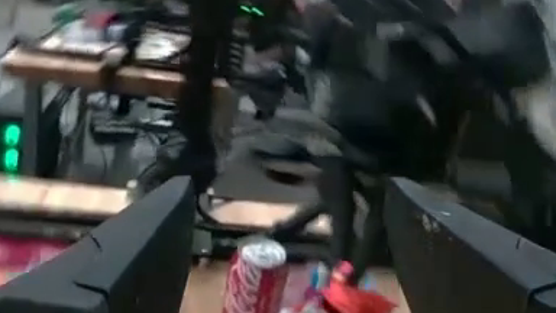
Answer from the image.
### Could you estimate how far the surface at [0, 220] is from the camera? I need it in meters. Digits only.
0.662

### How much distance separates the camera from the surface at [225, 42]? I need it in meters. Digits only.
0.585

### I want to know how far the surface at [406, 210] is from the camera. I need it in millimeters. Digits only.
97

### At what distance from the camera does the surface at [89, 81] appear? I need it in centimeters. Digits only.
157.4

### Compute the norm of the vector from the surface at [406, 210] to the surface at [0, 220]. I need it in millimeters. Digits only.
713

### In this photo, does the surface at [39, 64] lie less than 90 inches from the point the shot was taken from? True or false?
true

